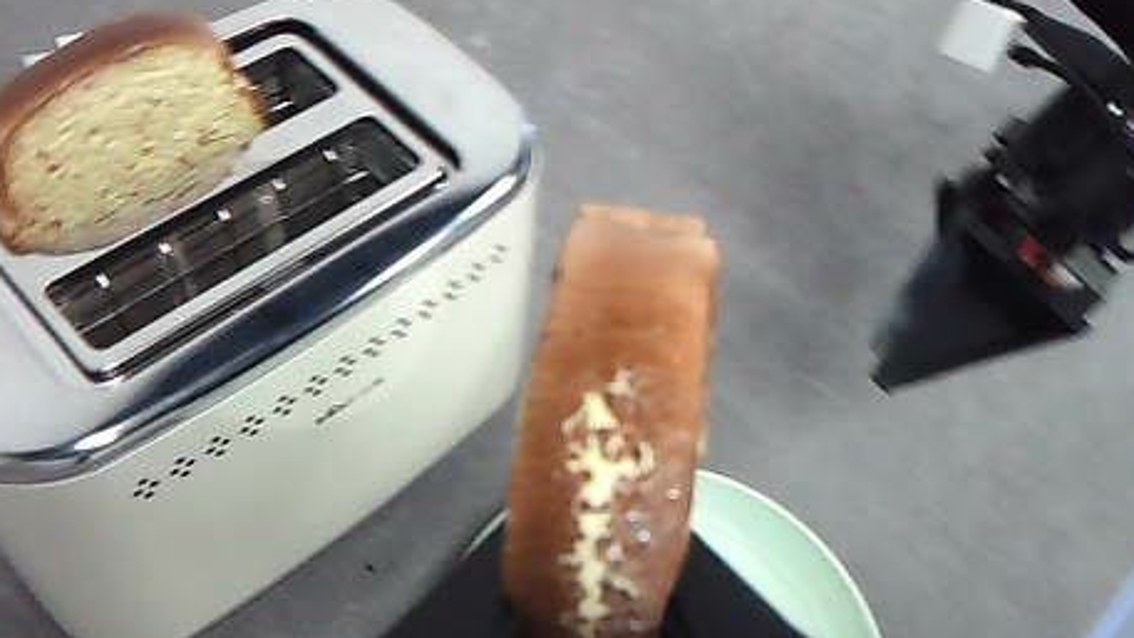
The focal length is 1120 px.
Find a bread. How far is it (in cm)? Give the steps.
Pixel: (132, 117)
Endpoints: (59, 49), (157, 216)
Apparent span = sqrt((157 - 59)^2 + (216 - 49)^2) = 194 px
Physical span: about 6.9 cm
Depth = focal length * physical span / apparent span = 1120 * 6.9 / 194 = 39.8 cm
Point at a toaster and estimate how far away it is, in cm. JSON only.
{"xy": [165, 413], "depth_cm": 37.3}
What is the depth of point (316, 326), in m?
0.395
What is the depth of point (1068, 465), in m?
0.599
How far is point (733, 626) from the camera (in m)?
0.097
